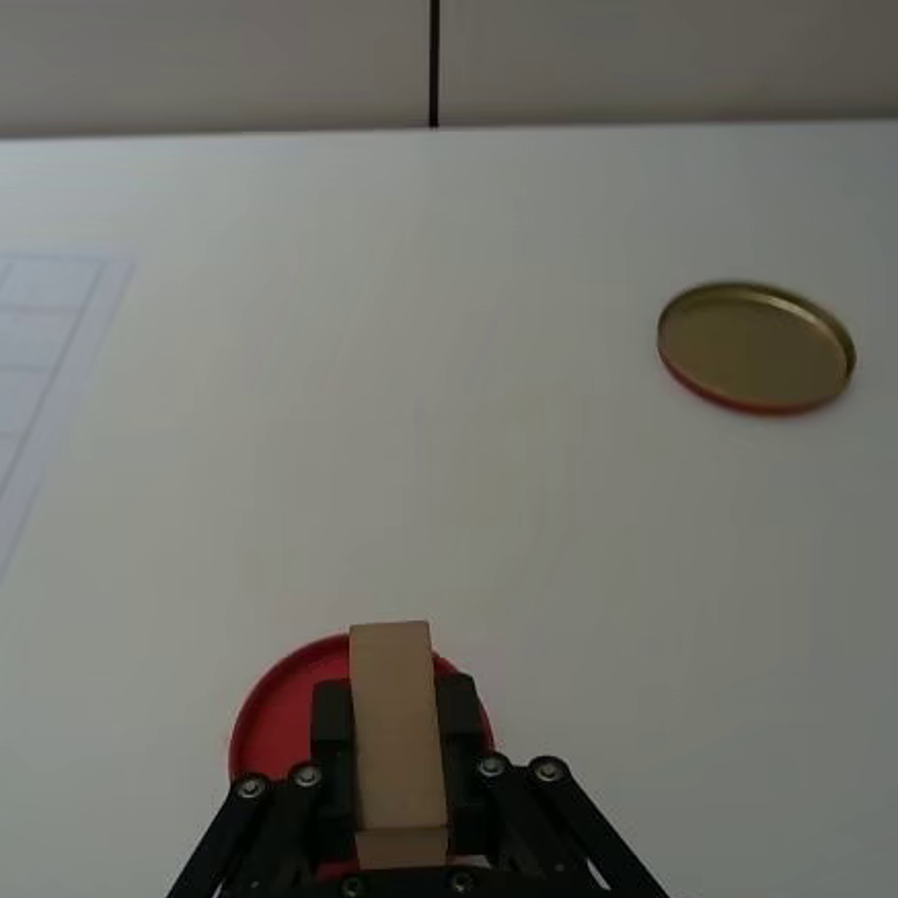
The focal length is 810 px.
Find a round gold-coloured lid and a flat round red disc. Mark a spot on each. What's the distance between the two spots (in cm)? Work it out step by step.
Round gold-coloured lid: at (755, 346), depth ≈ 29.0 cm
Flat round red disc: at (274, 720), depth ≈ 20.6 cm
Gap in the image plane ≈ 19.7 cm
Depth gap = 29.0 - 20.6 = 8.4 cm
Straight-line distance = √(gap in the image plane² + depth gap²) = √(19.7² + 8.4²) = 21.4 cm
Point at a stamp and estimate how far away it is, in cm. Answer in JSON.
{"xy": [393, 746], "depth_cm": 15.8}
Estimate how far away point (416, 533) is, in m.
0.250
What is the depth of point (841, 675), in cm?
21.8
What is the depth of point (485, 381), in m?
0.287
